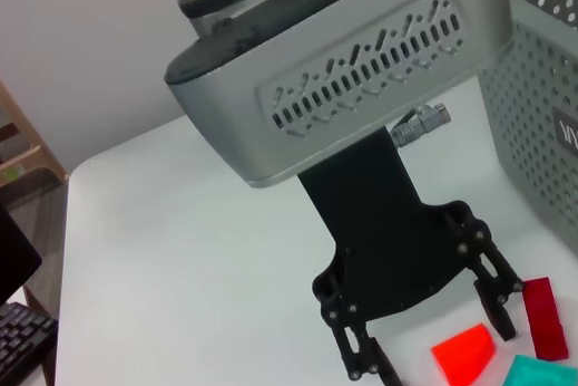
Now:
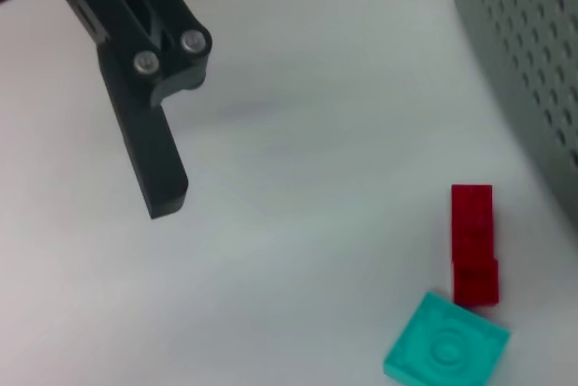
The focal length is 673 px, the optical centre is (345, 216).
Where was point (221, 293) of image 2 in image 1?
[376, 383]
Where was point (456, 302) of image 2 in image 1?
[538, 357]
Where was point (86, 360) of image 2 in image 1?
out of view
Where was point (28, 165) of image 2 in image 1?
[234, 327]
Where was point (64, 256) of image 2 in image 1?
[269, 379]
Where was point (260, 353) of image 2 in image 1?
out of view
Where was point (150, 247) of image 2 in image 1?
[324, 363]
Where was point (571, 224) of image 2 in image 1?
out of view
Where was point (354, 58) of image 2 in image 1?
hidden
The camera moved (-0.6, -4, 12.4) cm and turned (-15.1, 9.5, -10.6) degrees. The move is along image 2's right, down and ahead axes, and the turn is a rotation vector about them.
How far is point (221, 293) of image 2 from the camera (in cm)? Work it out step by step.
Same point in image 1: (376, 383)
Lens distortion: small
Without the rotation = (376, 383) rotated by (15.1, -9.5, 10.6) degrees = (250, 196)
Shift in y = 196 - 293 = -97 px
Pixels from centre = 196 - 216 = -20 px
Depth = (focal length * move down - pixels from centre * move ahead) / shift = (673 * (-4) - (-20) * 12.4) / (-97) = (-2692 - (-248)) / (-97) = -2444 / (-97) = 25.2 cm
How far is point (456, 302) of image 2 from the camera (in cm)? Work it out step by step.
Same point in image 1: (538, 357)
Lens distortion: small
Without the rotation = (538, 357) rotated by (15.1, -9.5, 10.6) degrees = (407, 198)
Shift in y = 198 - 302 = -104 px
Pixels from centre = 198 - 216 = -18 px
Depth = (focal length * move down - pixels from centre * move ahead) / shift = (673 * (-4) - (-18) * 12.4) / (-104) = (-2692 - (-223.2)) / (-104) = -2468.8 / (-104) = 23.7 cm
